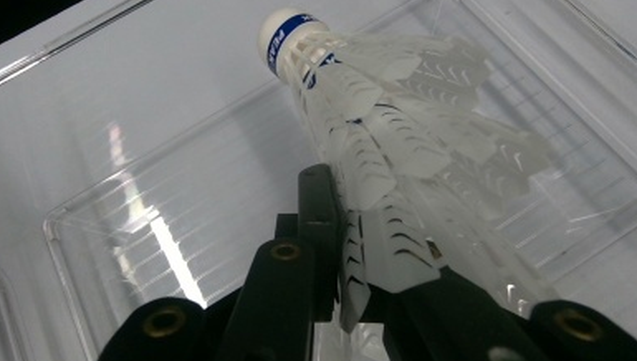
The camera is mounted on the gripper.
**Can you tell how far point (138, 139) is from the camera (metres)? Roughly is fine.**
0.19 m

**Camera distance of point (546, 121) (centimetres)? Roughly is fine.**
18 cm

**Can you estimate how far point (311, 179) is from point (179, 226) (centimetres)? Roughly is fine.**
10 cm

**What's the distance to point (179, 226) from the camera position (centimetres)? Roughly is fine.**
17 cm

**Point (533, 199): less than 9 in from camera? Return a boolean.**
true

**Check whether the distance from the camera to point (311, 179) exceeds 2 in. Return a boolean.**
true

